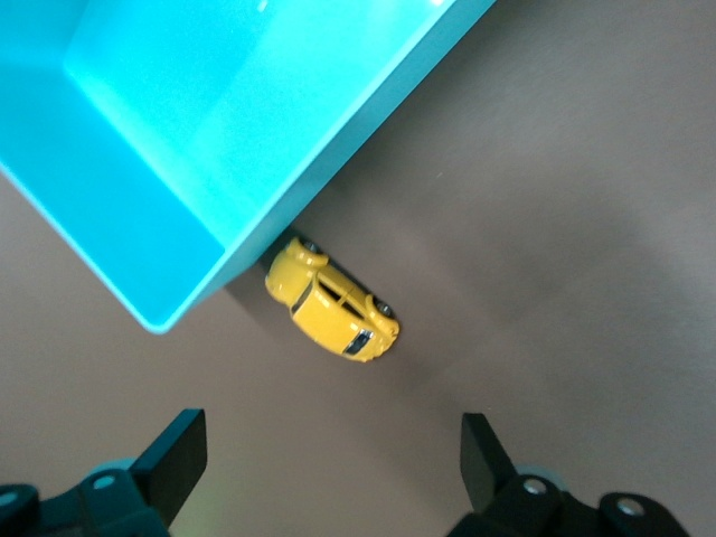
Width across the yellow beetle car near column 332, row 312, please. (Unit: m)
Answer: About 0.051m across.
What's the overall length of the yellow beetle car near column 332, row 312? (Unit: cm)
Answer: I'd put the yellow beetle car near column 332, row 312 at 10.5cm.
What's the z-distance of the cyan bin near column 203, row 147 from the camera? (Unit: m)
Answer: It's roughly 0.325m from the lens.
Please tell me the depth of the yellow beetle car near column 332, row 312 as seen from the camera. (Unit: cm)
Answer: Maybe 29.9cm.
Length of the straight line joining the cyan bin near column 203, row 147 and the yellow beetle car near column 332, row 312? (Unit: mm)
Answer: Around 160mm, point to point.
